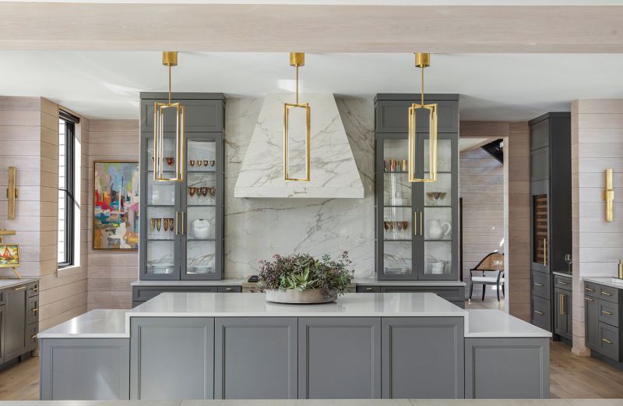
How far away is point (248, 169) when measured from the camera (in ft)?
18.6

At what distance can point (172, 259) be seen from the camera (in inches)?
229

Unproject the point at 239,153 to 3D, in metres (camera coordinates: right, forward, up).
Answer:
(-0.76, 6.04, 0.53)

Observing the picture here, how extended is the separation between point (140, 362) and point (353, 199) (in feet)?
10.3

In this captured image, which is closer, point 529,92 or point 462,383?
point 462,383

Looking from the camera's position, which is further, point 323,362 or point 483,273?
point 483,273

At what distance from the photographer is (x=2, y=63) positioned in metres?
4.63

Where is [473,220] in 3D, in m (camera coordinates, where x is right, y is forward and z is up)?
(2.95, 10.46, -0.31)

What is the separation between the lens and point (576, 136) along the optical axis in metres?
5.95

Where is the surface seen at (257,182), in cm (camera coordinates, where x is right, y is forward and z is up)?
(-53, 563, 20)

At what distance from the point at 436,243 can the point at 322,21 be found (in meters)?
3.59

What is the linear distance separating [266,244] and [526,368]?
3.14 meters

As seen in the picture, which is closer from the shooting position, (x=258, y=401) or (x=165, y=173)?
(x=258, y=401)

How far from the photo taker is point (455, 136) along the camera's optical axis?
5.86 meters

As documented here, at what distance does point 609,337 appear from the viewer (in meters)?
5.44

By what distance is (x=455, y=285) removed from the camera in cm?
561

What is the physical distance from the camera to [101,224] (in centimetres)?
723

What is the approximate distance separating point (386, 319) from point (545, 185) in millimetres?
4122

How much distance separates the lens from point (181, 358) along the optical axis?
140 inches

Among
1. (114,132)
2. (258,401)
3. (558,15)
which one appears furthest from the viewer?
(114,132)

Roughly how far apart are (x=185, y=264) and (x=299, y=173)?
147 cm

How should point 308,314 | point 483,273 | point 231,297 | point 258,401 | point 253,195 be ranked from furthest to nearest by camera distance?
point 483,273, point 253,195, point 231,297, point 308,314, point 258,401

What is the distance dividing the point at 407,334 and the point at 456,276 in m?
2.37
